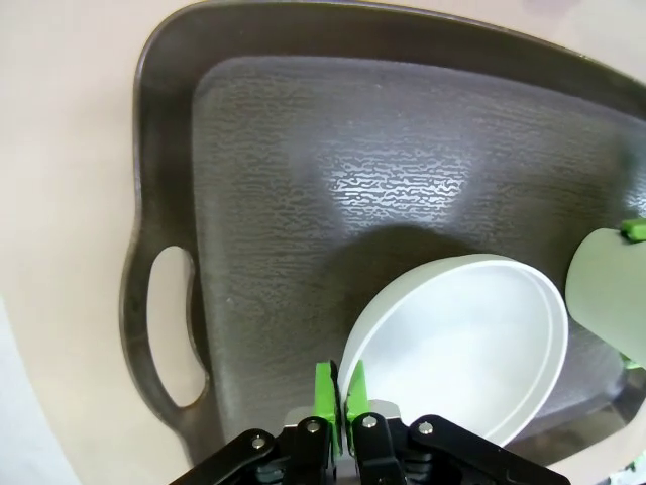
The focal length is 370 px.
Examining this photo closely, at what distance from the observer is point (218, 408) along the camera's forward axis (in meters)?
0.189

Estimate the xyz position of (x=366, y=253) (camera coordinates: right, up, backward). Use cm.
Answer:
(2.5, -0.1, -18.1)

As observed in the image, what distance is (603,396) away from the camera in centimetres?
26.4

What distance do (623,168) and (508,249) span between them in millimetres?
135

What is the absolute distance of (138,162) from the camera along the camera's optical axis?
0.146 meters

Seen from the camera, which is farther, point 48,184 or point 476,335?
point 476,335

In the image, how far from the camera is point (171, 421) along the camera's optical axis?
7.31 inches

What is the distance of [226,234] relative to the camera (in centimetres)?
16.4

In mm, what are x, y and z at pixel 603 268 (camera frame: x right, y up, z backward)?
(171, -11, -171)

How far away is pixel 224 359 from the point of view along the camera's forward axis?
18.1 cm

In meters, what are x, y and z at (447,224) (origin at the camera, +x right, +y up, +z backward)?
(0.069, 0.013, -0.184)

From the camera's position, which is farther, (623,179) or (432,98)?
(623,179)

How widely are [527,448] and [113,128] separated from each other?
14.36 inches

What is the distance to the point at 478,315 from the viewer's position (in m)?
0.172

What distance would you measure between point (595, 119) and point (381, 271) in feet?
0.602

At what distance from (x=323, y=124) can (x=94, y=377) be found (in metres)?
0.178

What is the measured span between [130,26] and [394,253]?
0.168m

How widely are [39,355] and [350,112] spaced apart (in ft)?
0.684

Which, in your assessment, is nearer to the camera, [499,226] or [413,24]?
[413,24]

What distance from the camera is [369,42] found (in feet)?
0.486

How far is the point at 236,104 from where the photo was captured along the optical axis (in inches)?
5.82
